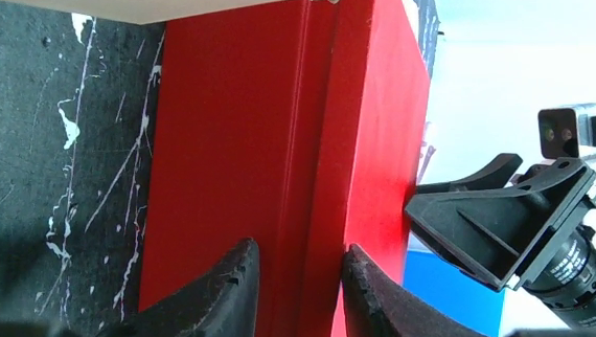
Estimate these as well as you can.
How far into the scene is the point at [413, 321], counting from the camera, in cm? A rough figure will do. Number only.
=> 8
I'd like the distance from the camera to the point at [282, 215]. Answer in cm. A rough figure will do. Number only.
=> 14
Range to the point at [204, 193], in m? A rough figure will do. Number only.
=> 0.16
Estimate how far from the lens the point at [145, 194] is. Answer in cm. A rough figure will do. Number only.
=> 17
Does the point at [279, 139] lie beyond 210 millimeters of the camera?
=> No
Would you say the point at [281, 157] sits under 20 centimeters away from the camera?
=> Yes
